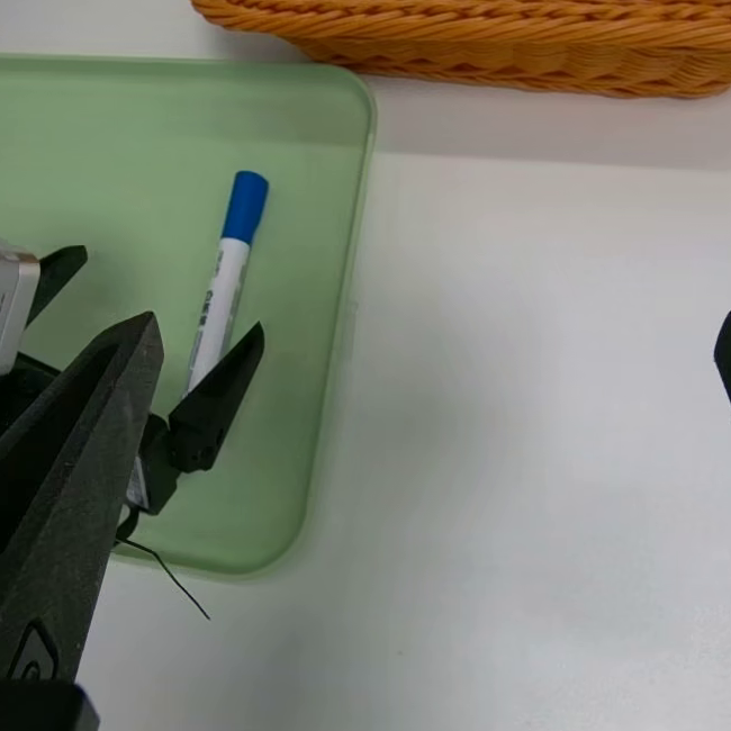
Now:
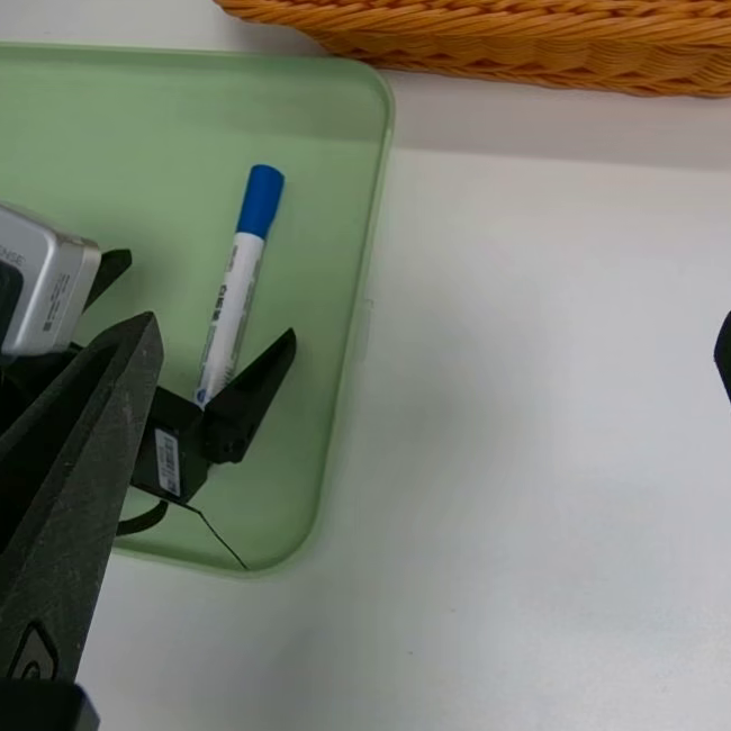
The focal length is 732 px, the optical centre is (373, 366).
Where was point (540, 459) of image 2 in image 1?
[525, 458]
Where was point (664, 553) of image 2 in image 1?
[649, 550]
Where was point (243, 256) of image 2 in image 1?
[229, 262]
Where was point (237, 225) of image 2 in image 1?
[222, 231]
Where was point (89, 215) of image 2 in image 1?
[74, 223]
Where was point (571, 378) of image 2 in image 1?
[555, 377]
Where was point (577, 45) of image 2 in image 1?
[554, 48]
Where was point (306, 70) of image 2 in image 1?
[288, 77]
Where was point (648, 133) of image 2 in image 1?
[627, 134]
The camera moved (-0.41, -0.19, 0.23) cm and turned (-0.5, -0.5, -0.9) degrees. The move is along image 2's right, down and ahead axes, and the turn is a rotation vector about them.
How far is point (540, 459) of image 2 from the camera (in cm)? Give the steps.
Match in image 1: (525, 458)
Lens distortion: small
Without the rotation = (525, 458) rotated by (0.5, 0.5, 0.9) degrees = (530, 454)
Disparity in x = 530 - 540 = -10 px
Pixels from centre = 530 - 373 = 157 px
Depth = (focal length * move right - pixels from centre * move ahead) / disparity = (732 * (-0.41) - 157 * 0.23) / (-10) = (-300.12 - 36.11) / (-10) = -336.23 / (-10) = 33.6 cm
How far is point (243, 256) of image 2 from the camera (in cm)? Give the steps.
Match in image 1: (229, 262)
Lens distortion: small
Without the rotation = (229, 262) rotated by (0.5, 0.5, 0.9) degrees = (237, 253)
Disparity in x = 237 - 243 = -6 px, too small to triangulate
Estimated depth ≈ 36.1 cm
